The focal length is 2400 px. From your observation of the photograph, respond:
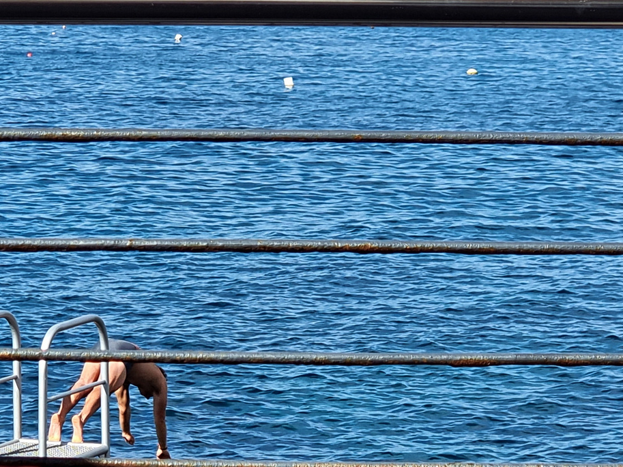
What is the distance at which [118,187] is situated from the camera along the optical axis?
70.6 m

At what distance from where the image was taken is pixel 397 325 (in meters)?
46.9

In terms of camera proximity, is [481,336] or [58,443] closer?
[58,443]

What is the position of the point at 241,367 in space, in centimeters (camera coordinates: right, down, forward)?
(-140, 269, 4817)

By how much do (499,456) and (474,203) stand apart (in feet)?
102

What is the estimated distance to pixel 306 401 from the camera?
140ft

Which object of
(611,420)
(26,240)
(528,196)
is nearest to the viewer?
(26,240)

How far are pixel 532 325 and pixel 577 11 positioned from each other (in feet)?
142

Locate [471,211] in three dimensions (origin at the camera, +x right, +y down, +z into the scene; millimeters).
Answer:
(4294, -587, 64551)

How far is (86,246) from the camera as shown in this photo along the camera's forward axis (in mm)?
3981

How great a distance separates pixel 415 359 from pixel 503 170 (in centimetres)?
7430

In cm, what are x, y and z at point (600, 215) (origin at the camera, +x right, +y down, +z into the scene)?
(750, -48, 6238)

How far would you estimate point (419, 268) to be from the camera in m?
56.4

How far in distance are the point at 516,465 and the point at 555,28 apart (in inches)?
32.3

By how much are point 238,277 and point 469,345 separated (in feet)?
36.9

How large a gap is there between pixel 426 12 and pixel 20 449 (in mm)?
16836

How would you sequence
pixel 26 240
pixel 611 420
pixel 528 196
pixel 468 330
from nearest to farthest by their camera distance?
1. pixel 26 240
2. pixel 611 420
3. pixel 468 330
4. pixel 528 196

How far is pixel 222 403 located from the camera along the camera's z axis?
135 feet

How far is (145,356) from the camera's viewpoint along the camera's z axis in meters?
4.07

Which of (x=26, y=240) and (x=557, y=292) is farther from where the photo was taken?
(x=557, y=292)

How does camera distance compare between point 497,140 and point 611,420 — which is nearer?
point 497,140

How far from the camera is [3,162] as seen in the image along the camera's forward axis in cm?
7969

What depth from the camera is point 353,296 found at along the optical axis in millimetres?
50958
